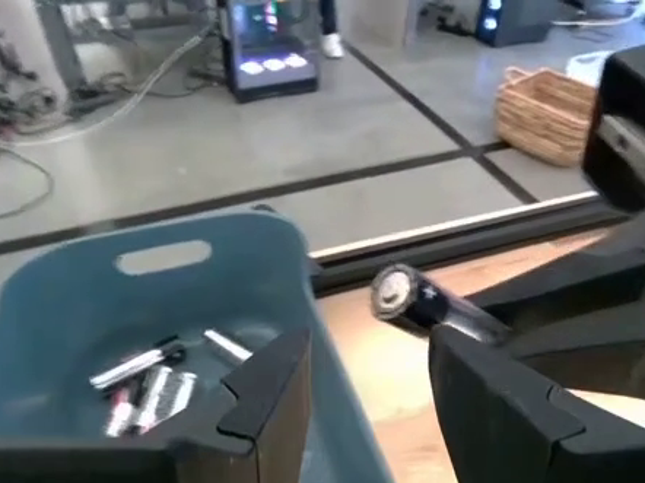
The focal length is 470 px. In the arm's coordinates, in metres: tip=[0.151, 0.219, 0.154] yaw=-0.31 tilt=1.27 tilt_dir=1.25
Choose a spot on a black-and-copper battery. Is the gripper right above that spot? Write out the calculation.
Black-and-copper battery: pixel (409, 301)
Where the gripper would land: (372, 349)
Offset right in the image ~ 0.008 m
Offset up in the image ~ 0.005 m
Image right, in the arm's axes = (cos(yaw), sin(yaw)) = (cos(-0.31), sin(-0.31)) = (0.952, -0.305)
Image up, in the arm's axes = (-sin(yaw), cos(yaw)) = (0.305, 0.952)
Move = offset right * image right + offset up * image up = 0.008 * (0.952, -0.305) + 0.005 * (0.305, 0.952) = (0.009, 0.002) m
New position = tip + move = (0.151, 0.219) + (0.009, 0.002) = (0.160, 0.221) m
Distance to move = sqrt(0.009**2 + 0.002**2) = 0.009 m
Lined up (within 0.02 m)? 0.009 < 0.02, so yes
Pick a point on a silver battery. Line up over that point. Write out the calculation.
Silver battery: pixel (151, 358)
Where the gripper would land: (372, 349)
Offset right in the image ~ -0.105 m
Offset up in the image ~ 0.103 m
Image right, in the arm's axes = (cos(yaw), sin(yaw)) = (cos(-0.31), sin(-0.31)) = (0.952, -0.305)
Image up, in the arm's axes = (-sin(yaw), cos(yaw)) = (0.305, 0.952)
Move = offset right * image right + offset up * image up = -0.105 * (0.952, -0.305) + 0.103 * (0.305, 0.952) = (-0.069, 0.130) m
New position = tip + move = (0.151, 0.219) + (-0.069, 0.130) = (0.082, 0.349) m
Distance to move = sqrt((-0.069)**2 + 0.130**2) = 0.147 m
Lined up already (within 0.02 m)? 0.147 >= 0.02, so no
